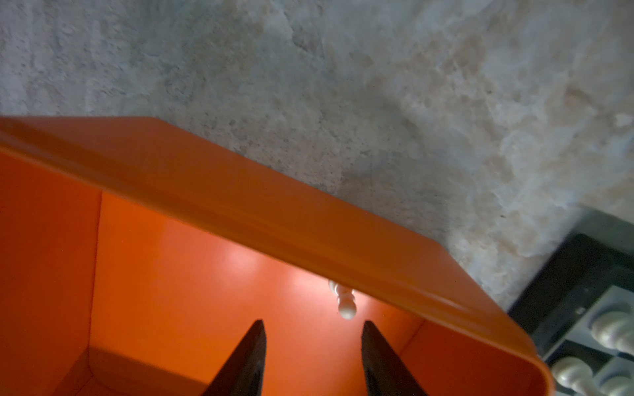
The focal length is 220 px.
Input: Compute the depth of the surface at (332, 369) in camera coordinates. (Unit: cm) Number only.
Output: 14
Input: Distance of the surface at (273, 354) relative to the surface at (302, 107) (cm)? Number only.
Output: 14
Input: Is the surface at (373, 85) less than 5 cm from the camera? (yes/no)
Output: No
